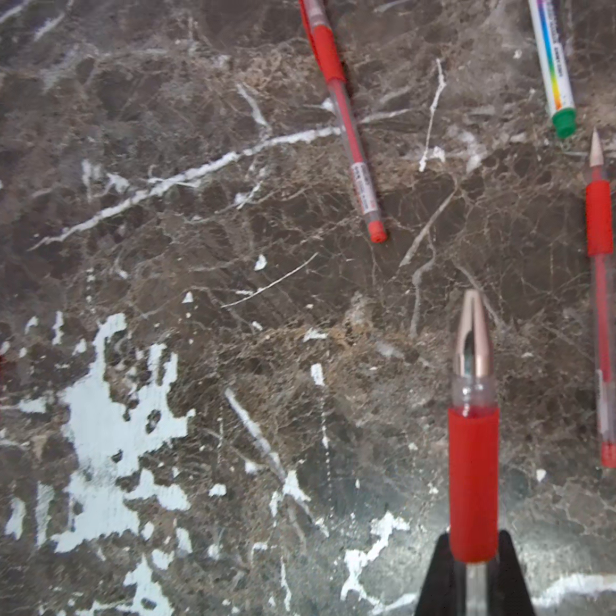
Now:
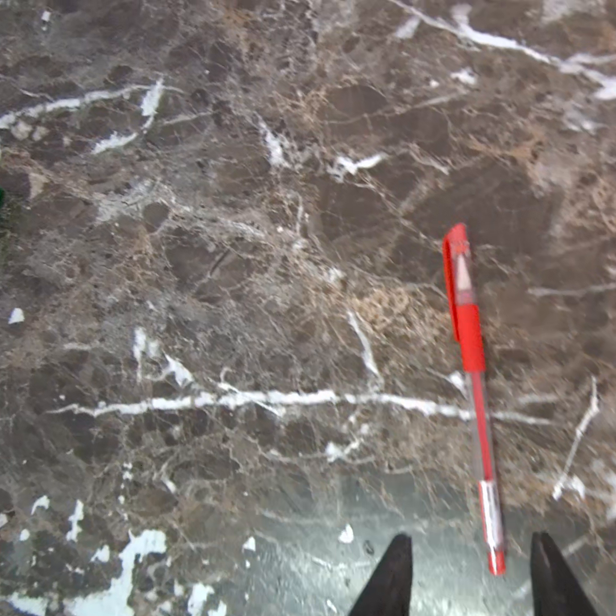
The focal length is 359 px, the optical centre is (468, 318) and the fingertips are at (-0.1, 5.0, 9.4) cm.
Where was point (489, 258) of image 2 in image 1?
out of view
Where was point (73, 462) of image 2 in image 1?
[50, 282]
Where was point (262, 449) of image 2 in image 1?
[187, 218]
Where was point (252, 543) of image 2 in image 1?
[189, 296]
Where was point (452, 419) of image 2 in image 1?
[329, 137]
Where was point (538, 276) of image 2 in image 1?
out of view
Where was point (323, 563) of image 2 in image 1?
[245, 292]
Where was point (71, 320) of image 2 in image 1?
[35, 174]
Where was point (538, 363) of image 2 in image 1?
[391, 65]
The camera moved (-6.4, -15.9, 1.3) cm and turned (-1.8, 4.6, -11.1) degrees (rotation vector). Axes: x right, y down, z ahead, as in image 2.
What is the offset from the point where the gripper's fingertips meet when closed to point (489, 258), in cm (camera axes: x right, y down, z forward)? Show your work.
Match in image 1: out of view, so can't triangulate
Depth ≈ 17.6 cm
Right of the camera = (x - centre x) · depth / focal length = (489 - 468) · 17.6 / 359 = 1.0 cm
Down from the camera = (y - centre y) · depth / focal length = (258 - 318) · 17.6 / 359 = -2.9 cm
From the fingertips = (right, down, depth) - fingertips = (1.0, -2.9, 17.6) - (-0.1, 5.0, 9.4) = (1.1, -7.9, 8.2) cm
Between the fingers? no
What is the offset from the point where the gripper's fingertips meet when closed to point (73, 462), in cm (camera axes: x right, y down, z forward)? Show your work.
Match in image 1: (50, 282)
Lens distortion: small
Corrected for the turn = (50, 282) rotated by (1.8, -4.6, 11.1) degrees = (-10, 174)
Parallax in y = 174 - 462 = -288 px
Pixels from centre = 174 - 318 = -144 px
Depth = (focal length · move down - pixels from centre · move ahead) / parallax = (359 · (-15.9) - (-144) · 1.3) / (-288) = (-5708.1 - (-187.2)) / (-288) = -5520.9 / (-288) = 19.2 cm
Right of the camera ≈ -21.3 cm
Down from the camera ≈ 7.2 cm
From the fingertips = (right, down, depth) - fingertips = (-21.3, 7.2, 19.2) - (-0.1, 5.0, 9.4) = (-21.2, 2.2, 9.8) cm
Between the fingers? no
